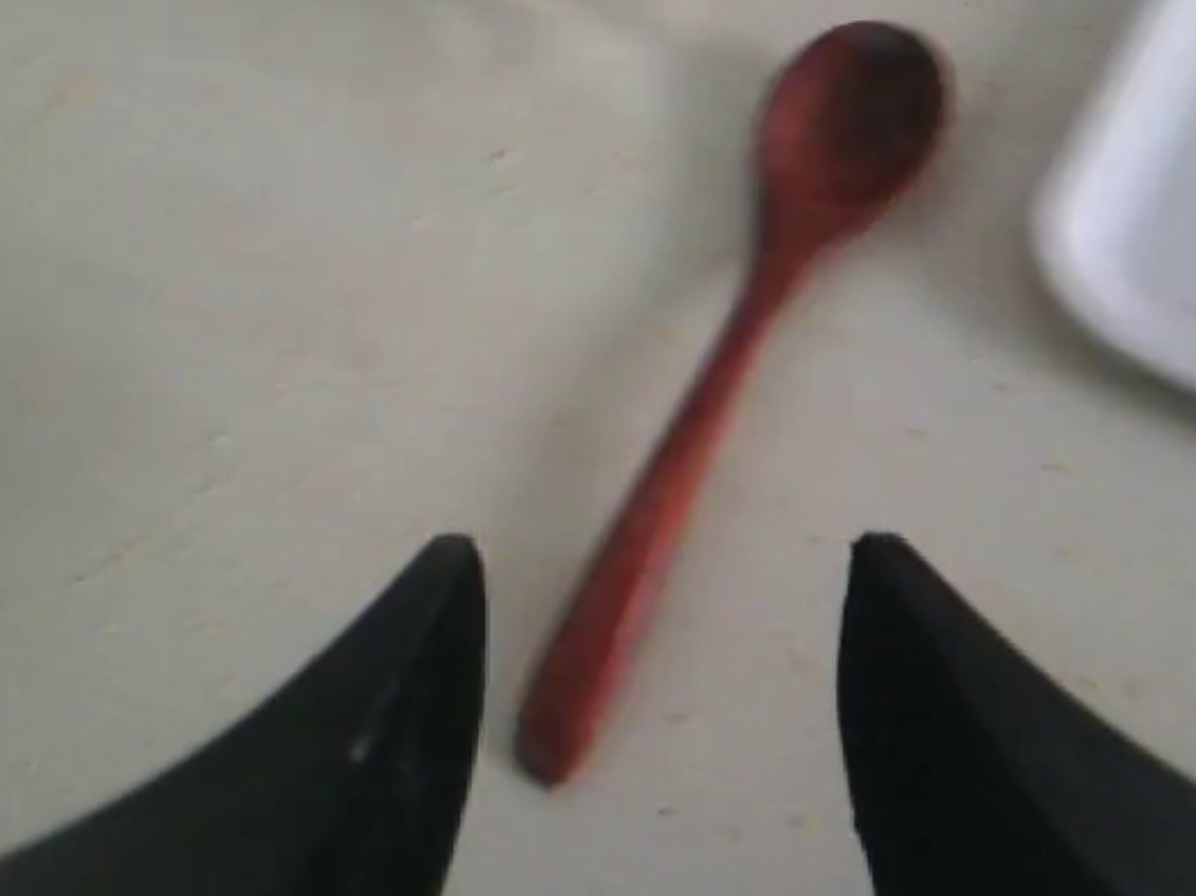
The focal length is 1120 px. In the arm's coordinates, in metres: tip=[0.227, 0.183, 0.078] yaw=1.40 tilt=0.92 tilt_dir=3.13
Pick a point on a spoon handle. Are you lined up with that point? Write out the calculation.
Spoon handle: at (609, 614)
Where the gripper would land if lowered straight down: (760, 766)
Error right in the image ≈ -0.026 m
Error up in the image ≈ 0.025 m
Image right, in the arm's axes = (cos(yaw), sin(yaw)) = (cos(1.40), sin(1.40)) = (0.170, 0.985)
Image up, in the arm's axes = (-sin(yaw), cos(yaw)) = (-0.985, 0.170)
Move = error right × image right + error up × image up = -0.026 × (0.170, 0.985) + 0.025 × (-0.985, 0.170) = (-0.029, -0.021) m
Goal = tip + move = (0.227, 0.183) + (-0.029, -0.021) = (0.198, 0.162) m
Distance to move = √((-0.029)² + (-0.021)²) = 0.036 m
Lined up (within 0.02 m)? 0.036 ≥ 0.02, so no
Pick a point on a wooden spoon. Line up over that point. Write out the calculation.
Wooden spoon: at (855, 112)
Where the gripper would land if lowered straight down: (760, 766)
Error right in the image ≈ 0.028 m
Error up in the image ≈ 0.141 m
Image right, in the arm's axes = (cos(yaw), sin(yaw)) = (cos(1.40), sin(1.40)) = (0.170, 0.985)
Image up, in the arm's axes = (-sin(yaw), cos(yaw)) = (-0.985, 0.170)
Move = error right × image right + error up × image up = 0.028 × (0.170, 0.985) + 0.141 × (-0.985, 0.170) = (-0.134, 0.052) m
Goal = tip + move = (0.227, 0.183) + (-0.134, 0.052) = (0.093, 0.235) m
Distance to move = √((-0.134)² + 0.052²) = 0.144 m
Lined up before the move (within 0.02 m)? 0.144 ≥ 0.02, so no
